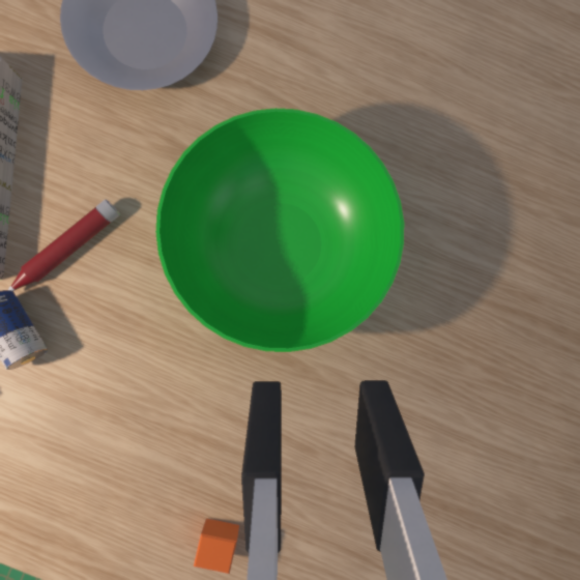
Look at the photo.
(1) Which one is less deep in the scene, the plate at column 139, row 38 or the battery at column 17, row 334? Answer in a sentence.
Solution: The battery is closest.
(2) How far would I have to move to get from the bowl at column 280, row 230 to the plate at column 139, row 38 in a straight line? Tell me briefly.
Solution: Best guess: 23.3 cm.
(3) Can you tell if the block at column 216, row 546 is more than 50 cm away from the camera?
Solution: no
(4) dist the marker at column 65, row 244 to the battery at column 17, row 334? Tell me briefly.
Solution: Estimated: 8.4 cm.
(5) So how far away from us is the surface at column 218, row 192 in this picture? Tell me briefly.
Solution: 36.1 cm.
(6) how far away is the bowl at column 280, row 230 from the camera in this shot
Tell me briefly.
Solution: 37.7 cm, roughly.
